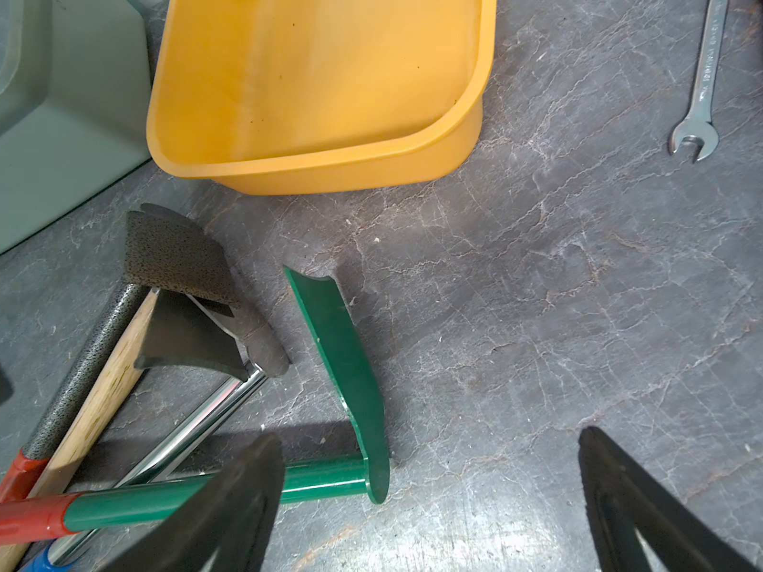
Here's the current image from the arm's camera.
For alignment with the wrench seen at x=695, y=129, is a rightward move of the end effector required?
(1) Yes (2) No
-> 1
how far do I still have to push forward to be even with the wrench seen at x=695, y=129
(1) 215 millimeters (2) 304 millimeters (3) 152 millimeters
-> 3
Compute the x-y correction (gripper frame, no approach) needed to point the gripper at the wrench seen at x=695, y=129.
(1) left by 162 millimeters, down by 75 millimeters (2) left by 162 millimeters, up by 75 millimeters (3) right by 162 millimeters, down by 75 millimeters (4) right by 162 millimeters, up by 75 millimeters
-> 4
